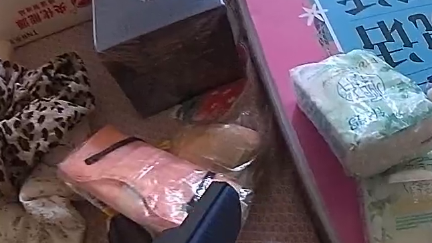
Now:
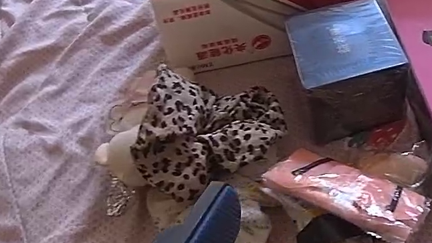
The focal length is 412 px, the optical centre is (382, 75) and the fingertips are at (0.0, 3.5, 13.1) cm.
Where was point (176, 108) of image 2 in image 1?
out of view
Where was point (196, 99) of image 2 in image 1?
out of view
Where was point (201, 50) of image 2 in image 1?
[20, 18]
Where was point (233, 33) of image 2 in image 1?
out of view
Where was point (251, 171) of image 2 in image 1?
[57, 159]
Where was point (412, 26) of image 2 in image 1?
out of view
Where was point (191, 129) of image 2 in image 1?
out of view
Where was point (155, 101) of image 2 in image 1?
out of view
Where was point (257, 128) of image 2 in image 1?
[53, 107]
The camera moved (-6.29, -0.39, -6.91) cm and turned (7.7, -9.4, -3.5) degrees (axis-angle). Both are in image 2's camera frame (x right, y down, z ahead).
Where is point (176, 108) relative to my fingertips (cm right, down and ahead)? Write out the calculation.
Same point in image 1: out of view, so can't triangulate
Depth by eye ≈ 22.9 cm
Right of the camera ≈ -12.6 cm
Down from the camera ≈ 2.1 cm
Offset = (right, down, depth) − fingertips = (-12.6, 2.1, 22.9) − (0.0, 3.5, 13.1) = (-12.6, -1.4, 9.8) cm
Between the fingers? no
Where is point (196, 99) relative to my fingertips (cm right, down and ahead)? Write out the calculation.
Same point in image 1: out of view, so can't triangulate
Depth by eye ≈ 24.8 cm
Right of the camera ≈ -12.0 cm
Down from the camera ≈ 1.6 cm
Offset = (right, down, depth) − fingertips = (-12.0, 1.6, 24.8) − (0.0, 3.5, 13.1) = (-12.0, -1.9, 11.7) cm
Between the fingers? no
